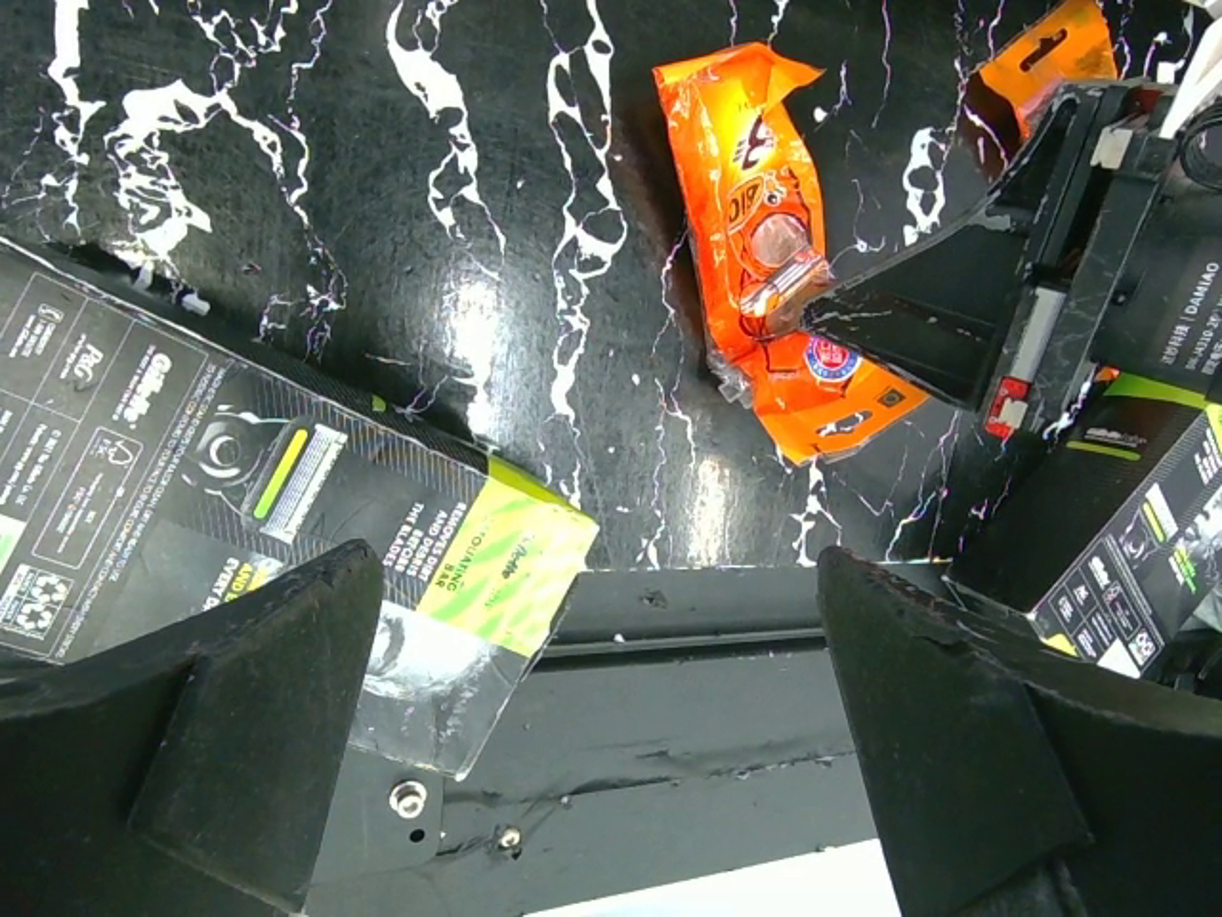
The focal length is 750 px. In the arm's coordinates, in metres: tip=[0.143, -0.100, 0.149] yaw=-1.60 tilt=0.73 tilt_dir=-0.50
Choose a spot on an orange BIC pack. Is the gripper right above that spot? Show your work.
Orange BIC pack: at (749, 176)
Going straight down, the gripper lands at: (492, 460)
Offset right in the picture ~ 0.102 m
Offset up in the picture ~ 0.094 m
Picture right, in the arm's axes = (cos(yaw), sin(yaw)) = (cos(-1.60), sin(-1.60)) = (-0.029, -1.000)
Picture up, in the arm's axes = (-sin(yaw), cos(yaw)) = (1.000, -0.029)
Move = offset right * picture right + offset up * picture up = 0.102 * (-0.029, -1.000) + 0.094 * (1.000, -0.029) = (0.091, -0.105) m
New position = tip + move = (0.143, -0.100) + (0.091, -0.105) = (0.234, -0.205) m
Length of the move = sqrt(0.091**2 + (-0.105)**2) = 0.139 m
Lined up (within 0.02 m)? 0.139 >= 0.02, so no
